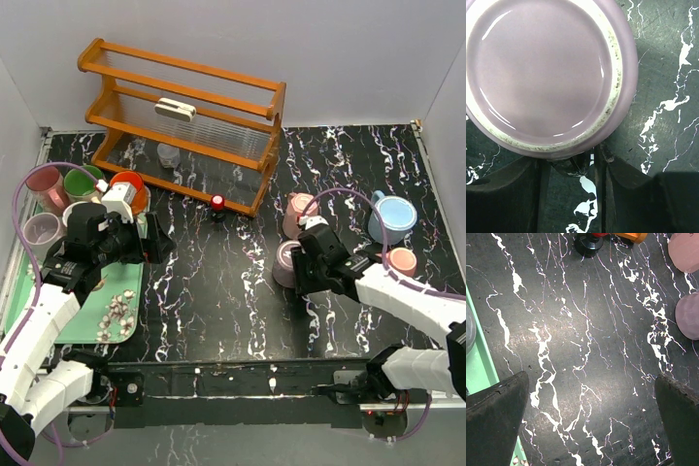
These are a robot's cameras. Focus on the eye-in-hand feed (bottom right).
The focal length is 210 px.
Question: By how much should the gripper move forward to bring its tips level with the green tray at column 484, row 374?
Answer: The remaining forward travel before the fingers are even with the green tray at column 484, row 374 is 6.0 centimetres.

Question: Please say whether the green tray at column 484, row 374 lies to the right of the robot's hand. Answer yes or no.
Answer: No.

